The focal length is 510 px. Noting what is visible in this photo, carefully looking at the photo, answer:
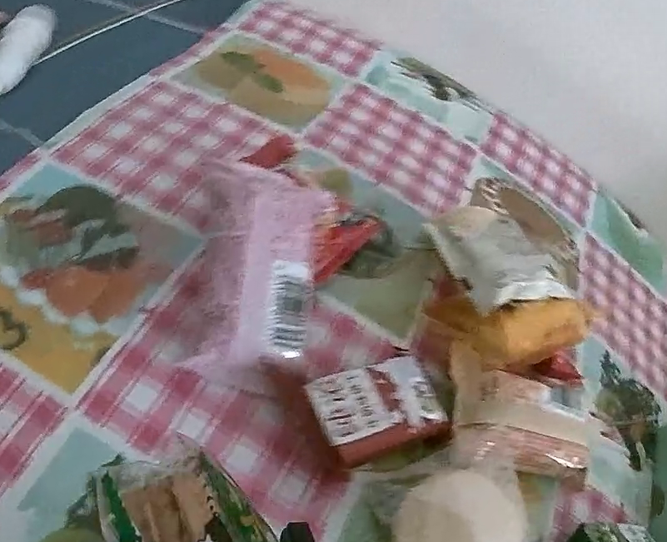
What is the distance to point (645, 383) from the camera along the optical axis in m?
0.364

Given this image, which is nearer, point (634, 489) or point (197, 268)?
point (197, 268)

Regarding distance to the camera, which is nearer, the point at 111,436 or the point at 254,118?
the point at 111,436

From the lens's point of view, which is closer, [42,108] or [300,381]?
[300,381]

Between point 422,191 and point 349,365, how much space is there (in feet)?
0.577

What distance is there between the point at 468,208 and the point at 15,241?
0.272 meters

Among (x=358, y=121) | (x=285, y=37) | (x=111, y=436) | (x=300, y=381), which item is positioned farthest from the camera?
(x=285, y=37)

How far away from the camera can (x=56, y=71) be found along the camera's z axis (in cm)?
34.9

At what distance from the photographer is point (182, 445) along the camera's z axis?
7.97 inches

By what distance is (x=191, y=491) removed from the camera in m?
0.092

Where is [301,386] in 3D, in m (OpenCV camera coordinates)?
(-0.014, 0.051, 0.224)

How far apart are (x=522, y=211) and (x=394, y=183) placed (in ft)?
0.415

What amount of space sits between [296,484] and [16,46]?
0.372 m

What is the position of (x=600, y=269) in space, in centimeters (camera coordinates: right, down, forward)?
(24.6, -1.7, 42.6)

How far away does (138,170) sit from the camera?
30.0cm

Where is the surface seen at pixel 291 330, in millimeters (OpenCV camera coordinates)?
(-19, 26, 224)

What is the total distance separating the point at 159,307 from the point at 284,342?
0.068 m

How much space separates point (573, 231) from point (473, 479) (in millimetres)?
312

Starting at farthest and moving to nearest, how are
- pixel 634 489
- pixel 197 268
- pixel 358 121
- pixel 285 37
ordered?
pixel 285 37
pixel 358 121
pixel 634 489
pixel 197 268

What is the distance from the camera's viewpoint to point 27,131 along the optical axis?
0.295 metres

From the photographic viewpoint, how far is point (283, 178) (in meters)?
0.251

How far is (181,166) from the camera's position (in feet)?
1.027

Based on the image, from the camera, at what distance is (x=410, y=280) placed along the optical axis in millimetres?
318
